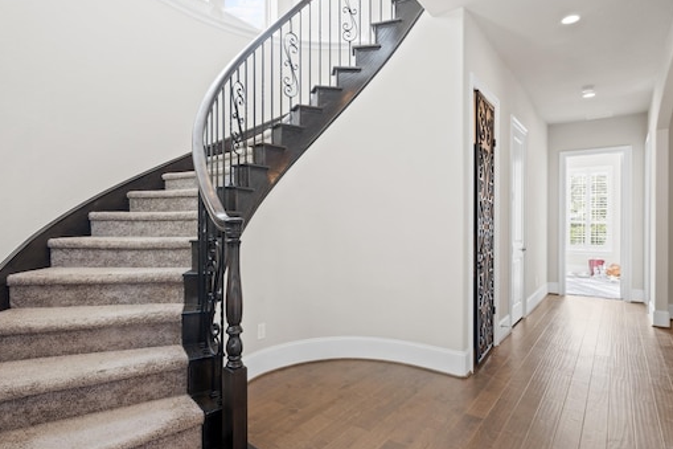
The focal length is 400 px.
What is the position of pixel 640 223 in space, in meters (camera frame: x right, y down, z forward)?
(4.51, -0.02, 6.17)

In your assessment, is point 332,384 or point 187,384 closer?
point 187,384

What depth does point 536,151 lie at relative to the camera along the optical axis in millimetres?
5914

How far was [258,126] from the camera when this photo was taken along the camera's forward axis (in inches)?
177

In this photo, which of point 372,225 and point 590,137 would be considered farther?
point 590,137

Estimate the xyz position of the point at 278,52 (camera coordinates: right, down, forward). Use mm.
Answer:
(-678, -1986, 4619)

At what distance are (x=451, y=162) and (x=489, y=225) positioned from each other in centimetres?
94

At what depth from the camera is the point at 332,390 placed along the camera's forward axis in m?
2.90

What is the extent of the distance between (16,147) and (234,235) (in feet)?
5.60

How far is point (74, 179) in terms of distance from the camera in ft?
9.77

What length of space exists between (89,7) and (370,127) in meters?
2.46

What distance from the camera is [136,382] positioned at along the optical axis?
6.28 feet

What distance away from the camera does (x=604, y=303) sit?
19.7 feet

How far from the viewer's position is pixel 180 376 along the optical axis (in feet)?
6.63

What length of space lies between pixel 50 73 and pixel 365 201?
2547mm

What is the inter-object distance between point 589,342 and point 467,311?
1839 millimetres

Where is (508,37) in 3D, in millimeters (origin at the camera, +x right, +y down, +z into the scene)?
(1552, -1691, 3717)

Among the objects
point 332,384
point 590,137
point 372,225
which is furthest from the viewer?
point 590,137

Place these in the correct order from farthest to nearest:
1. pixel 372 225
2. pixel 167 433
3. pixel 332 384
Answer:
pixel 372 225 → pixel 332 384 → pixel 167 433

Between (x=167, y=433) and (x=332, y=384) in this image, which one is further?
(x=332, y=384)

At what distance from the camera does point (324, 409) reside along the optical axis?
2.59m

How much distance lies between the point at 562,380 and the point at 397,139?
228 centimetres

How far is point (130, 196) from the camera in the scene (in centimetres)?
338
